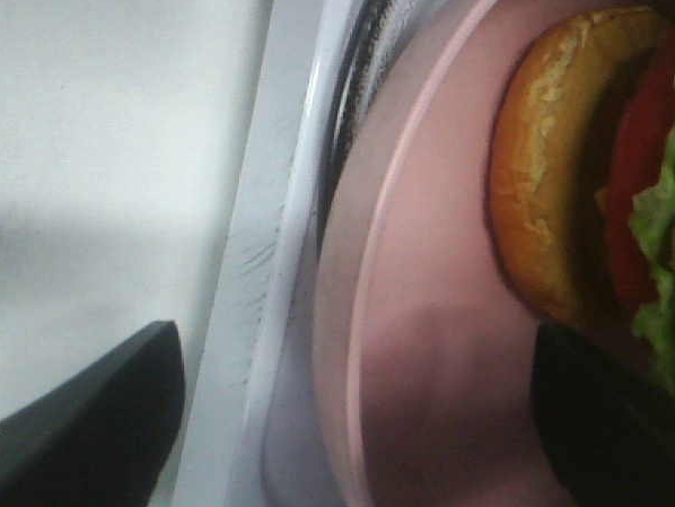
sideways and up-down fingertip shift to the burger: right by 6.6 centimeters and up by 2.6 centimeters
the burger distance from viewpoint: 13.1 centimeters
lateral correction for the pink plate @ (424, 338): right by 2.1 centimeters
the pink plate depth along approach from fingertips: 4.4 centimeters
